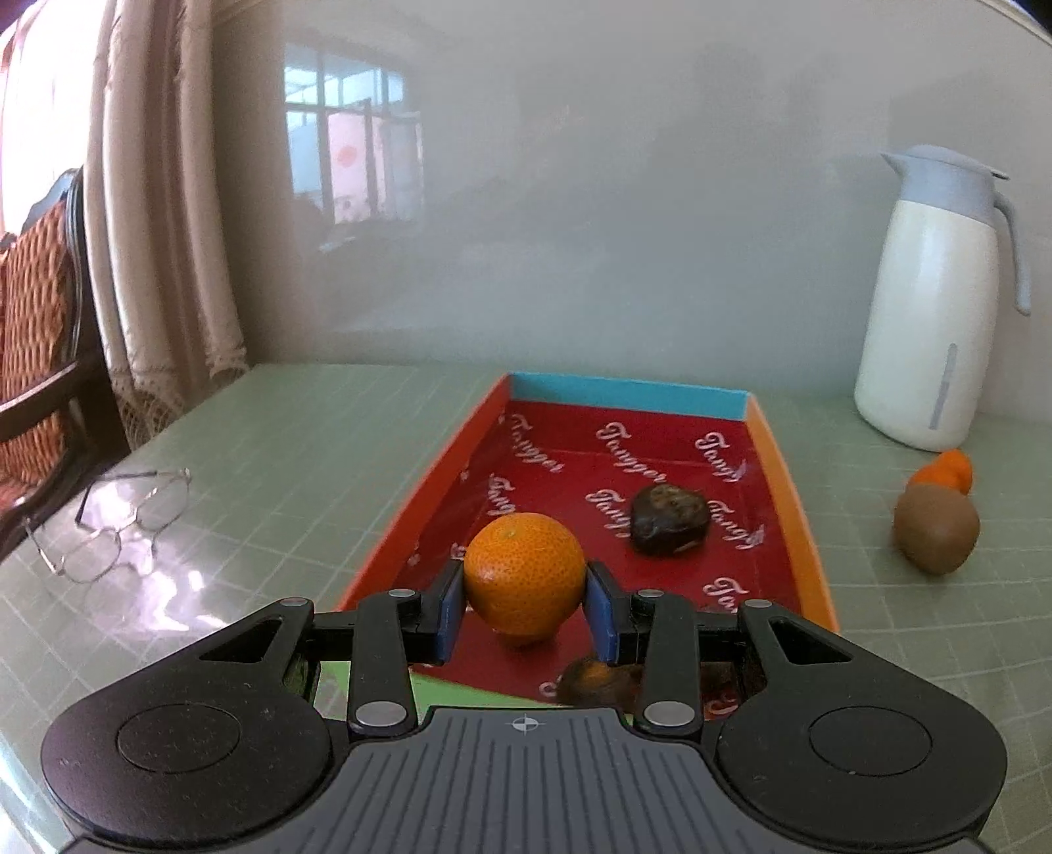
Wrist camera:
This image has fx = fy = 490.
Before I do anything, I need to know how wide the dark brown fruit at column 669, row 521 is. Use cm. around 4.4 cm
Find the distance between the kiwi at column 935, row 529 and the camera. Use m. around 0.206 m
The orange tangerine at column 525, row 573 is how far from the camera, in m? around 0.124 m
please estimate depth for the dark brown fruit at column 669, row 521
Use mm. around 245 mm
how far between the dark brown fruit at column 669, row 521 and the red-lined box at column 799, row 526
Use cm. around 7.2 cm
